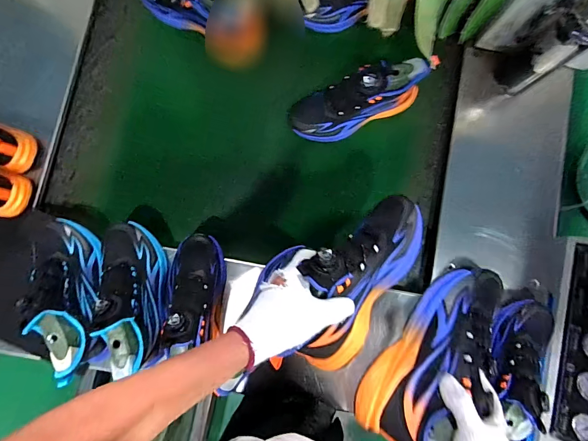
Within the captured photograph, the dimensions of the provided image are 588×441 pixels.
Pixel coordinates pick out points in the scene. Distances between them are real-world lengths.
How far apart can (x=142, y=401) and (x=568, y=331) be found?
0.829m

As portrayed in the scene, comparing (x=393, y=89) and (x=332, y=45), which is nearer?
(x=393, y=89)

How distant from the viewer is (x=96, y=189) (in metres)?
0.678

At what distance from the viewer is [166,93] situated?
73.1 cm

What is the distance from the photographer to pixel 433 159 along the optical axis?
0.672m

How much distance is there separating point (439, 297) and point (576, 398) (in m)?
0.490

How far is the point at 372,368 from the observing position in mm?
444

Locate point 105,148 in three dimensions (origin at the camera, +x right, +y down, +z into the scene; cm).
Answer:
(-37.4, -14.6, 69.3)

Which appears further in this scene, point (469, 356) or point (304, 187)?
point (304, 187)

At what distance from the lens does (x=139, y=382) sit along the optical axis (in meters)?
0.335

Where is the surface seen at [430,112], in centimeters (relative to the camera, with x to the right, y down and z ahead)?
(28.6, -22.5, 66.5)

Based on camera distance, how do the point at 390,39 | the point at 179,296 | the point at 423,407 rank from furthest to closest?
the point at 390,39, the point at 179,296, the point at 423,407

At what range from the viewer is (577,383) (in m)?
0.675

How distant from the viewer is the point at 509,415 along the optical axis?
523 mm

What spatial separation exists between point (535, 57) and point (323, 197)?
459mm

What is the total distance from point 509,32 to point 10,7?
0.969m

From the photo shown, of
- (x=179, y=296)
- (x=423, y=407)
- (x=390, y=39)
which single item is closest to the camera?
(x=423, y=407)

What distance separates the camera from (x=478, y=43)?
65.1cm

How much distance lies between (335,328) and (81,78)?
0.699m

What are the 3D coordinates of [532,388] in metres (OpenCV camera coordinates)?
(0.378, 0.265, 0.515)

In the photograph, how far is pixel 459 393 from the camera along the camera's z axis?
1.310ft

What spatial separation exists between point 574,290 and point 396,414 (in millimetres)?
572

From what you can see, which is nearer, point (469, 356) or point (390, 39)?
point (469, 356)
